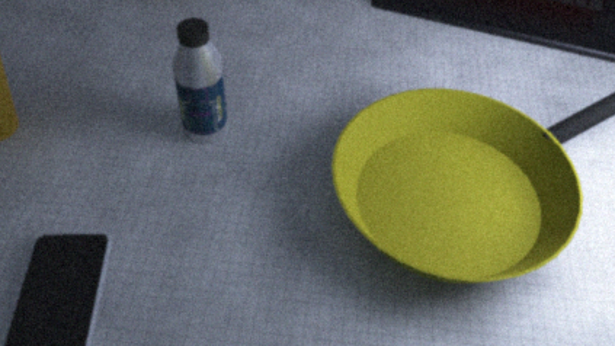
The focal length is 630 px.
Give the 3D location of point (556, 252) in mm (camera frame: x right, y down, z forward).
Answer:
(218, 69, 546)

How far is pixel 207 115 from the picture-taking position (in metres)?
0.64

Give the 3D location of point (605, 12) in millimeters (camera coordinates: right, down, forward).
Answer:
(406, -219, 836)

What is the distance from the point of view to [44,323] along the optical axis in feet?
1.74

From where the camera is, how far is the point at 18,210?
61.5cm

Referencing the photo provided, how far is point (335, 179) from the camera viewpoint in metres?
0.59

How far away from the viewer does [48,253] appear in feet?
1.88

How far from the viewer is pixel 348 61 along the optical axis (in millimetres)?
772

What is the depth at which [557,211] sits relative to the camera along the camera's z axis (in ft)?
1.98

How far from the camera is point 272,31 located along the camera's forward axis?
0.81 metres

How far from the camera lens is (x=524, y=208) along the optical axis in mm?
627
